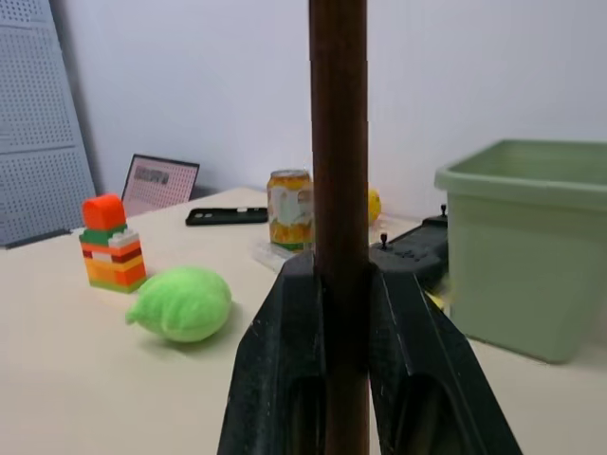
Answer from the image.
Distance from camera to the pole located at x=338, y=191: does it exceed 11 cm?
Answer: nope
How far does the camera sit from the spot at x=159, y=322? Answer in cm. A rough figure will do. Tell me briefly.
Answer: Around 31 cm.
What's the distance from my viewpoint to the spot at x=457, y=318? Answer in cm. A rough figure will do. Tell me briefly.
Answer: It's about 34 cm away.
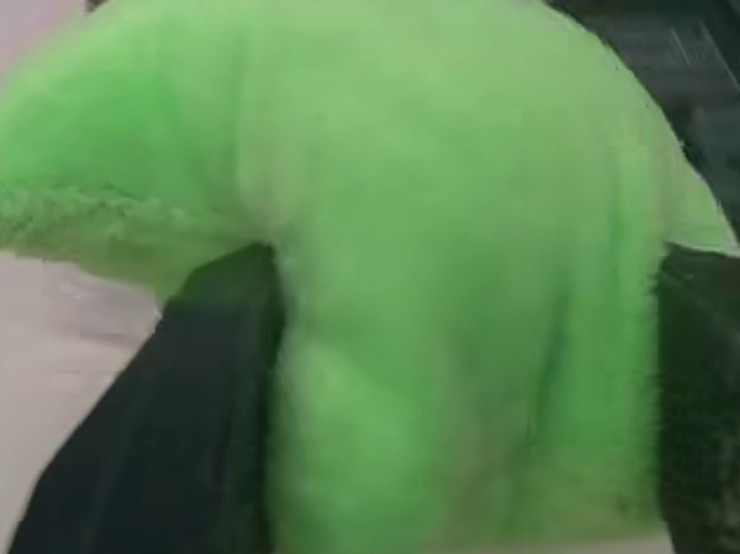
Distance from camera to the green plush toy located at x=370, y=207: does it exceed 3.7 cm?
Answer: yep
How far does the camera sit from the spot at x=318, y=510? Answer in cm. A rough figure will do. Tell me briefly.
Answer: Around 8 cm.
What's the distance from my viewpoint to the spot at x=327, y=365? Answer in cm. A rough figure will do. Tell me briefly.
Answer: It's about 8 cm away.
